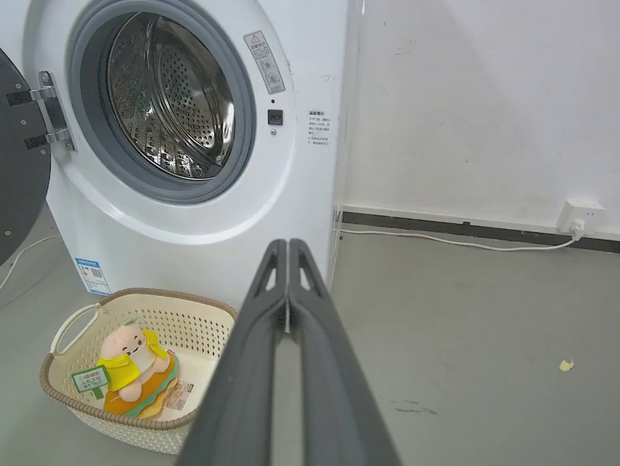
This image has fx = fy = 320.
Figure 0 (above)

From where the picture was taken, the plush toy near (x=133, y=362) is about 19.8 inches away.
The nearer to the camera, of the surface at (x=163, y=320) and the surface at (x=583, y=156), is the surface at (x=163, y=320).
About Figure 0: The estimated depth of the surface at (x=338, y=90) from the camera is 16.3 inches.
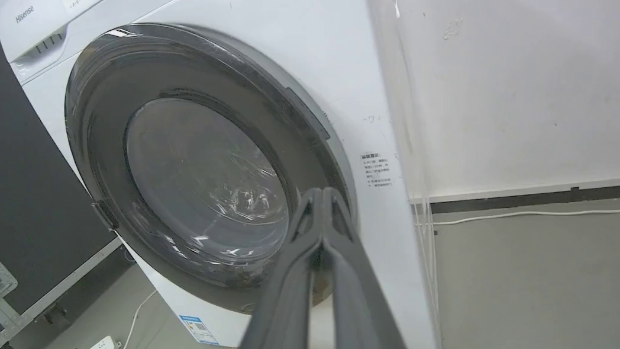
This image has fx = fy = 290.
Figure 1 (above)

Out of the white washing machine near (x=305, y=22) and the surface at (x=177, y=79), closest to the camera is the white washing machine near (x=305, y=22).
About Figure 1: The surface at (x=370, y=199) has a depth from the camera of 14.7 inches.
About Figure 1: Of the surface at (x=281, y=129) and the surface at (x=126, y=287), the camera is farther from the surface at (x=126, y=287).
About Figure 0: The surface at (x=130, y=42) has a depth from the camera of 20.1 inches.
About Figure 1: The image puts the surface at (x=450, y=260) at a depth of 30.4 inches.
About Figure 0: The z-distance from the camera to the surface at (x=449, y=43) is 32.0 inches.
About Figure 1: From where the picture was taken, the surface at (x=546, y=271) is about 25.7 inches away.
